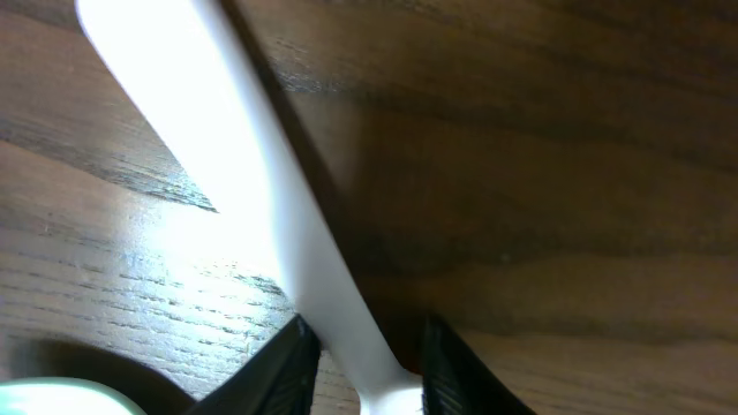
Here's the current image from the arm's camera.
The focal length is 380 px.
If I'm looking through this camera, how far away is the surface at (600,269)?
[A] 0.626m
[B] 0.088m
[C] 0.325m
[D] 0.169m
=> B
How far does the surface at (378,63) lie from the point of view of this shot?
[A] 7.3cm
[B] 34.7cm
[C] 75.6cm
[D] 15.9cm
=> A
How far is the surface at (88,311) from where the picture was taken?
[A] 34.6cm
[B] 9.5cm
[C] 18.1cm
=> B
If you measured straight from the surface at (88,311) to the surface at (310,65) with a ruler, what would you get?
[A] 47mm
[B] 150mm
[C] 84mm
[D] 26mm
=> C
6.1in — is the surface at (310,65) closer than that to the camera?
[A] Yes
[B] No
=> A
